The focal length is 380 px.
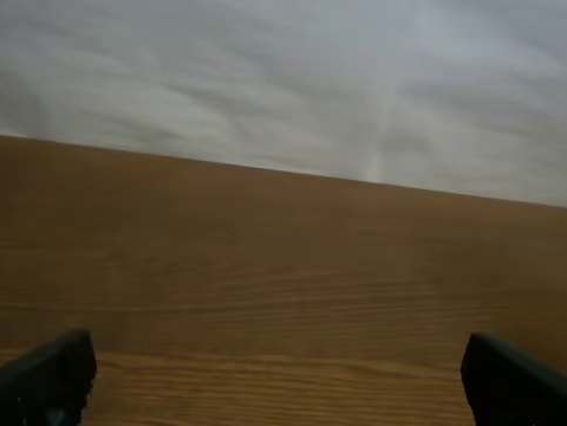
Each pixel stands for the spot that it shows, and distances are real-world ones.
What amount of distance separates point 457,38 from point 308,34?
22.6 centimetres

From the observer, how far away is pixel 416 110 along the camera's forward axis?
62.9cm

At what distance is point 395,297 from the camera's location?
16.18 inches

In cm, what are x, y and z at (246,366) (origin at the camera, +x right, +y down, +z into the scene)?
(-3.0, 12.1, 30.1)

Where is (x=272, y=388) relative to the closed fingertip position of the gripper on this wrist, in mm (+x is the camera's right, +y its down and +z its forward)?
(-6, 96, 191)

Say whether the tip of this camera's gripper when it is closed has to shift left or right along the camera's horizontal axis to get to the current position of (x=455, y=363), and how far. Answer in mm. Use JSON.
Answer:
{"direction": "right", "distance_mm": 156}

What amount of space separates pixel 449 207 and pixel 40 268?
1.941 feet

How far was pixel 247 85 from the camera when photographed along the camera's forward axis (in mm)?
580

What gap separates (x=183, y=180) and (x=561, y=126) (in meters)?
0.65

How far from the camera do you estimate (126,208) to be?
0.46 meters

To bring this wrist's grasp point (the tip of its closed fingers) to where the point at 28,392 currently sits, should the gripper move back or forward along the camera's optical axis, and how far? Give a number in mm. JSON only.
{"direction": "back", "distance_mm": 23}

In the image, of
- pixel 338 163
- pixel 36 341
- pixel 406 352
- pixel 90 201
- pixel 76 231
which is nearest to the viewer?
pixel 36 341

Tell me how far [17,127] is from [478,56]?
2.355ft

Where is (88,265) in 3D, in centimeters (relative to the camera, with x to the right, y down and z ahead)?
(-19.0, 5.1, 36.5)

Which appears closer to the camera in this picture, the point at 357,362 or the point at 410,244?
the point at 357,362

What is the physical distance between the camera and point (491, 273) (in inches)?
19.30

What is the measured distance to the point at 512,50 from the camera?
596 millimetres

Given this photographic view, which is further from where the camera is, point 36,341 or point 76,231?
point 76,231

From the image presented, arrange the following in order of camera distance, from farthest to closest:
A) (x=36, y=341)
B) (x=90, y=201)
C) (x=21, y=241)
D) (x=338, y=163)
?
(x=338, y=163) → (x=90, y=201) → (x=21, y=241) → (x=36, y=341)

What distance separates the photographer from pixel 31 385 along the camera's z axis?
0.07 m

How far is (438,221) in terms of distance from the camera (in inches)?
23.47

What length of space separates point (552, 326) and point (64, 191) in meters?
0.59

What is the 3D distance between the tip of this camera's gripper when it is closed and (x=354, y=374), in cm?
24.5

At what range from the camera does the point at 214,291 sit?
36.8cm

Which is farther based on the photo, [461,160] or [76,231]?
[461,160]

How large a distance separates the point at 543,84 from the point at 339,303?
53.4 centimetres

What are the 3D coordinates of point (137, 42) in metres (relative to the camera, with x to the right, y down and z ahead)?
(-0.206, -0.241, 0.534)
